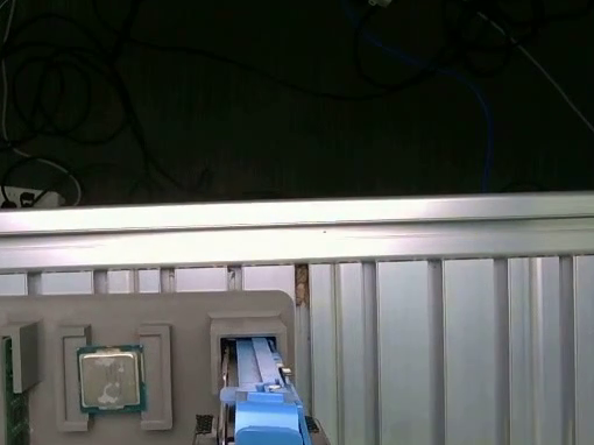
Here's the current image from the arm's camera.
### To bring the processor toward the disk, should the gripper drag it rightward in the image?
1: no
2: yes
2

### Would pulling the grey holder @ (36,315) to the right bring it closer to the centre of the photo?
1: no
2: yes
2

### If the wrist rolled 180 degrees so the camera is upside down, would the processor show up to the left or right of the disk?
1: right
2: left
1

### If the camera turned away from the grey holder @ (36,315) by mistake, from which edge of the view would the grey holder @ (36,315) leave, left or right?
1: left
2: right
1

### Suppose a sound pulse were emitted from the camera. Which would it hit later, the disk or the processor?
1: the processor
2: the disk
1

